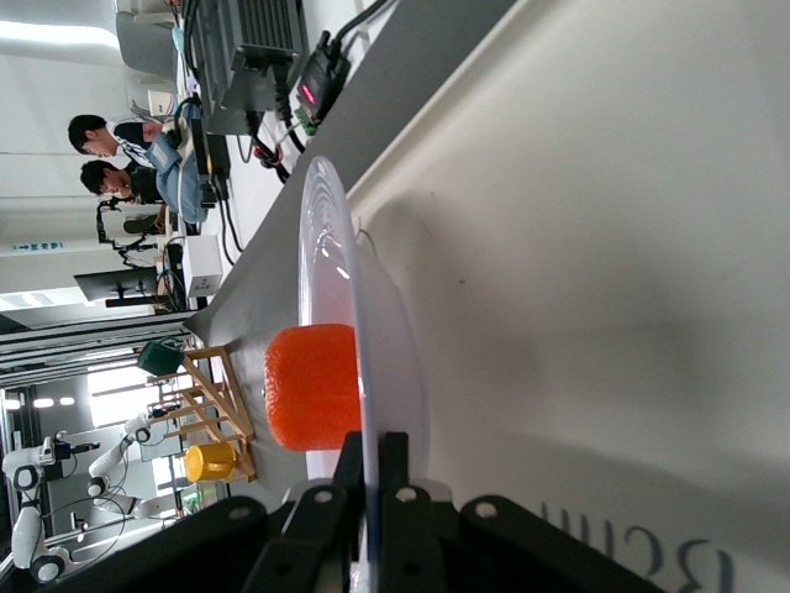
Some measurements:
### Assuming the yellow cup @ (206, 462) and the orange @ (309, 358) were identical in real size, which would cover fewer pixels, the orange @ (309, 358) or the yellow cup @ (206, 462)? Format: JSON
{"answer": "the yellow cup"}

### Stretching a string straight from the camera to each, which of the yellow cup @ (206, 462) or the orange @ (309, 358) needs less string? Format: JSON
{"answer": "the orange"}

